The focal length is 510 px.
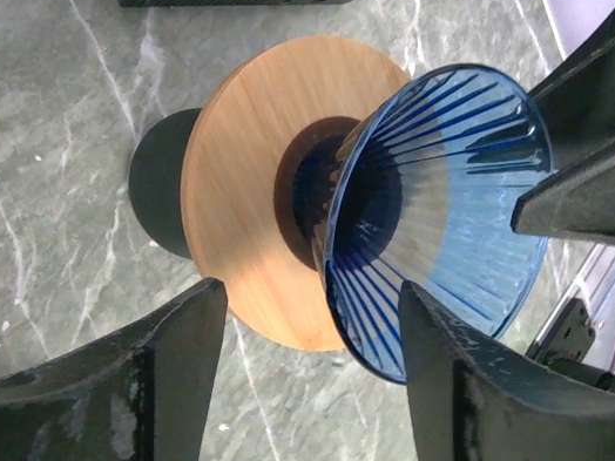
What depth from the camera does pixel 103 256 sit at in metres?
0.287

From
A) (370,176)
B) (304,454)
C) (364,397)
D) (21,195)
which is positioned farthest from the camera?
(364,397)

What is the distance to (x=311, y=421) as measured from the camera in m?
0.376

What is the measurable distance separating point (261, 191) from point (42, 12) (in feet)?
0.577

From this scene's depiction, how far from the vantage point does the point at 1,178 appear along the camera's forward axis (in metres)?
0.258

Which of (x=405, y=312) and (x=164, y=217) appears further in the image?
(x=164, y=217)

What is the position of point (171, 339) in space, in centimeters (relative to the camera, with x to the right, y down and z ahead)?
(-2.6, 2.1, 10.1)

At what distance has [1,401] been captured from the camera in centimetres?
5.8

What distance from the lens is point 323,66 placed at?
0.607 ft

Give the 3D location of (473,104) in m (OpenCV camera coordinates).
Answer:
(0.050, -0.038, 0.150)

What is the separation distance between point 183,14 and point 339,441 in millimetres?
320

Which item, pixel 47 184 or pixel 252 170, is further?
pixel 47 184

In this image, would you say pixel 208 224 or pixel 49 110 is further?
pixel 49 110

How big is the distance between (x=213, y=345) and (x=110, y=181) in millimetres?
183

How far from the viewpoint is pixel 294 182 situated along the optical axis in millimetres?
182

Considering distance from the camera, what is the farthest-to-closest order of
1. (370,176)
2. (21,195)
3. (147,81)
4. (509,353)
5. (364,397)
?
(364,397) > (147,81) > (21,195) > (370,176) > (509,353)

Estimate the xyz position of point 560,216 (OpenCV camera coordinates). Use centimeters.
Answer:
(8.0, -0.4, 15.6)

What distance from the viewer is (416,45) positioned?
1.318 feet

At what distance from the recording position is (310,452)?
37.7 cm

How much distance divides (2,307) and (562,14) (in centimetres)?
55.3

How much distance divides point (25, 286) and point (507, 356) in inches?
10.03

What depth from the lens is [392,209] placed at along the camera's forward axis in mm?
202

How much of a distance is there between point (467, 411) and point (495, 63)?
1.473 feet
